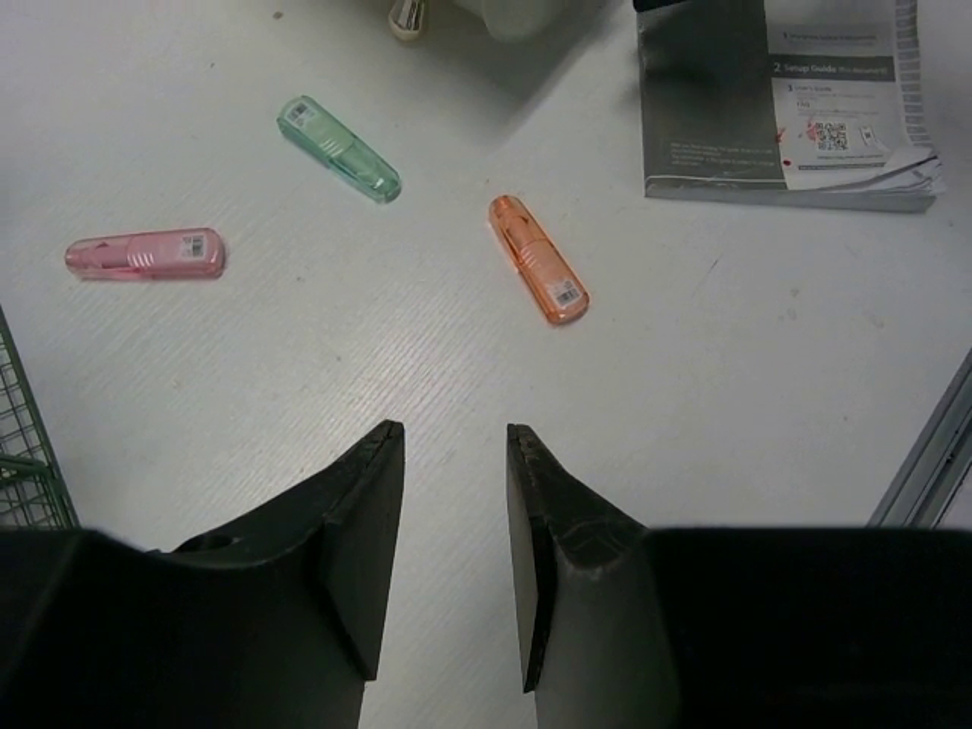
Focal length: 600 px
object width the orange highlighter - 1.0 inches.
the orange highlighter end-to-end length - 3.4 inches.
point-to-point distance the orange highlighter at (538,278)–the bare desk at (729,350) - 4.8 inches.
